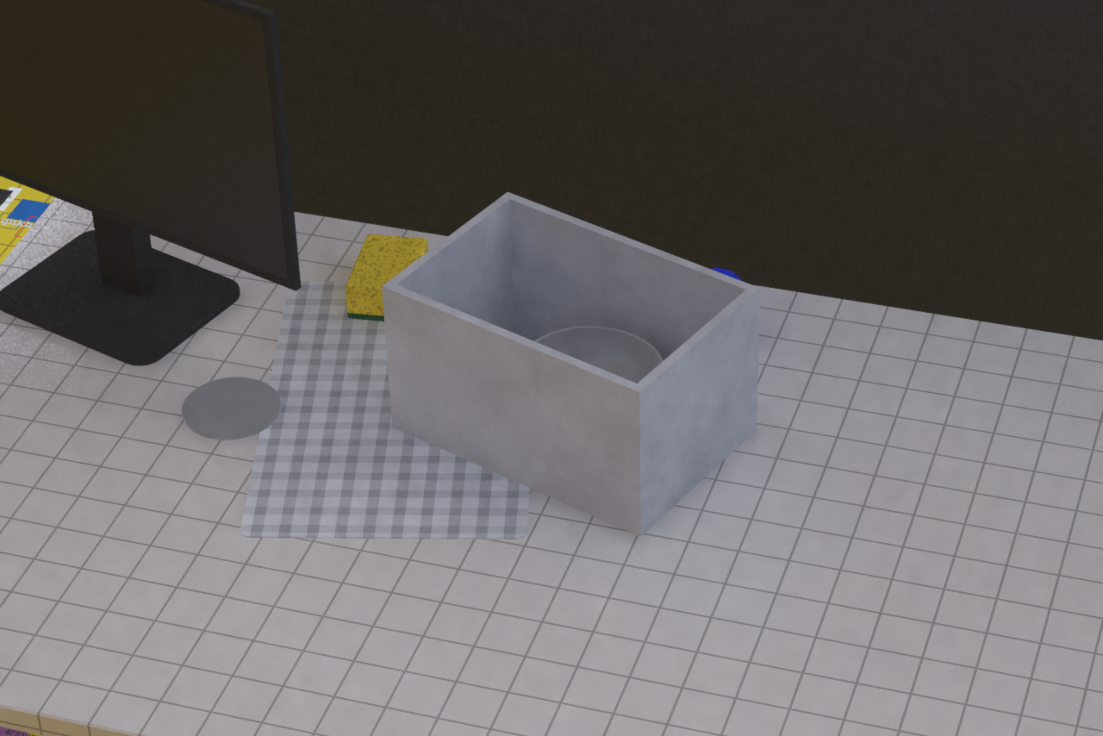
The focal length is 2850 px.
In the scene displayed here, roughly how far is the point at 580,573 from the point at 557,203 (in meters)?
0.838

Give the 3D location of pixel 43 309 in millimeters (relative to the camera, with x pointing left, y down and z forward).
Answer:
(533, -61, 2990)

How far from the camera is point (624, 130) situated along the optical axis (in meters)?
3.295

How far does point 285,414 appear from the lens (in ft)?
9.337

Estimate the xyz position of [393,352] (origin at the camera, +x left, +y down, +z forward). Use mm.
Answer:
(153, -15, 2765)

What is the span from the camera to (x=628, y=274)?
279.3 cm

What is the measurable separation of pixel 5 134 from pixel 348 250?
1.261 feet

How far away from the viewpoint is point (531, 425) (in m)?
2.694

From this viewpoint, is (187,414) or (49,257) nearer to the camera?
(187,414)

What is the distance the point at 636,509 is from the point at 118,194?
66.0 cm

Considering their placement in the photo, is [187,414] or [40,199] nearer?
[187,414]

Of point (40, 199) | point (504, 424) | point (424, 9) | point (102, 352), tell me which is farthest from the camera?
point (40, 199)

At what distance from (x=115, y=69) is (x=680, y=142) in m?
0.742

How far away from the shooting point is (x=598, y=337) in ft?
9.241

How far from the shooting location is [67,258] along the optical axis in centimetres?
306.6

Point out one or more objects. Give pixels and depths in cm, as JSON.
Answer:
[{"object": "coaster", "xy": [231, 408], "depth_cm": 285.1}, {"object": "sponge", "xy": [377, 271], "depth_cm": 297.5}]

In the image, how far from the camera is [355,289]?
9.687 ft

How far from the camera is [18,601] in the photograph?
2.630 meters
